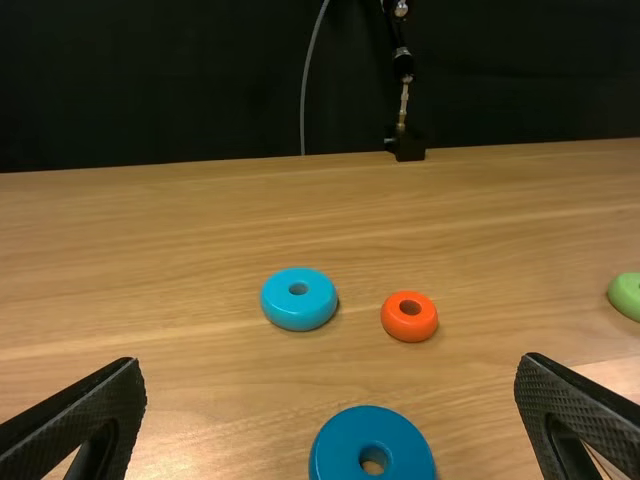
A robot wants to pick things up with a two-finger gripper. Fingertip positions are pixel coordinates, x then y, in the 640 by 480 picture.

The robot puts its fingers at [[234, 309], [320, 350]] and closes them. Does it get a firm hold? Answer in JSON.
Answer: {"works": false, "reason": "slips"}

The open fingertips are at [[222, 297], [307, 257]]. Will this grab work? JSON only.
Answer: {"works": false, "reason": "misses"}

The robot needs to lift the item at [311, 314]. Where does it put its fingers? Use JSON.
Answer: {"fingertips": [[248, 306], [349, 303]]}

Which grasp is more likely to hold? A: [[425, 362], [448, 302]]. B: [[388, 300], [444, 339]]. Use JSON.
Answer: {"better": "B", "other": "slips"}

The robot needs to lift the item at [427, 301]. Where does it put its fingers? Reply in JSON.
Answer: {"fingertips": [[366, 313], [450, 332]]}

